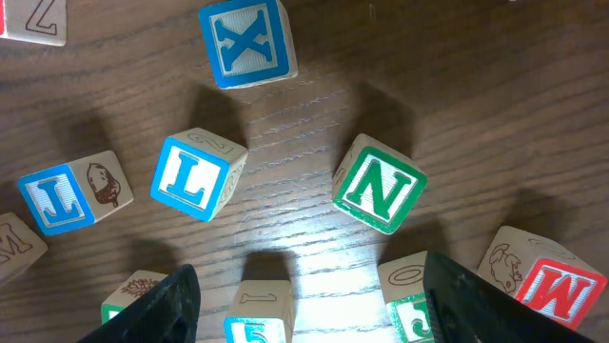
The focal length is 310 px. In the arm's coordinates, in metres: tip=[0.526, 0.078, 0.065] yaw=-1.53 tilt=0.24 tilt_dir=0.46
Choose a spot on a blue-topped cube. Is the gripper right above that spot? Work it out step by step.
Blue-topped cube: pixel (244, 24)
Spot straight below the gripper: (314, 208)
Offset right in the picture: about -0.026 m
Offset up in the picture: about 0.083 m
Picture right, in the arm's axes = (cos(yaw), sin(yaw)) = (cos(-1.53), sin(-1.53)) = (0.041, -0.999)
Picture up, in the arm's axes = (-sin(yaw), cos(yaw)) = (0.999, 0.041)
Move = offset right * picture right + offset up * picture up = -0.026 * (0.041, -0.999) + 0.083 * (0.999, 0.041) = (0.082, 0.029) m
Goal = tip + move = (0.526, 0.078) + (0.082, 0.029) = (0.608, 0.107) m
Distance to move = sqrt(0.082^2 + 0.029^2) = 0.087 m
Lined up (within 0.02 m)? 0.087 >= 0.02, so no
